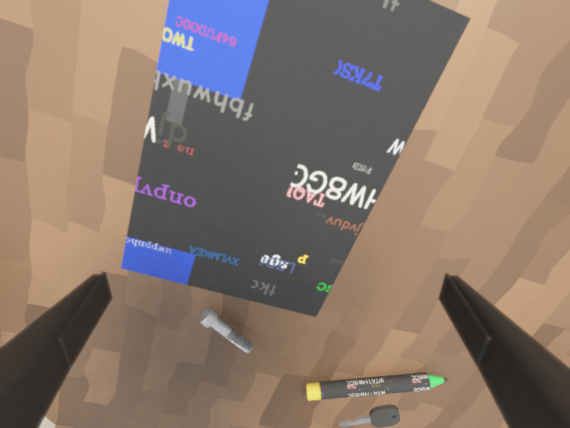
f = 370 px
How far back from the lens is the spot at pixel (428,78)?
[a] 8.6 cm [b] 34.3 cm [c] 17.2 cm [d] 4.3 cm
[c]
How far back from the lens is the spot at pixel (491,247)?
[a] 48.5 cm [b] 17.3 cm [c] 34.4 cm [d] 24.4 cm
[d]
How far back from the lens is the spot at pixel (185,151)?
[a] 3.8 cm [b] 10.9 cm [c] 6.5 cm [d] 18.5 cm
[d]
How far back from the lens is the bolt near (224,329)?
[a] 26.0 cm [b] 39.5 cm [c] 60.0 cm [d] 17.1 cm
[a]
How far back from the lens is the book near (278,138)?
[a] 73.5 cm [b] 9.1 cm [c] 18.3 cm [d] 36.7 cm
[c]
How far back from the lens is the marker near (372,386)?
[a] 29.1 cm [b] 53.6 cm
[a]
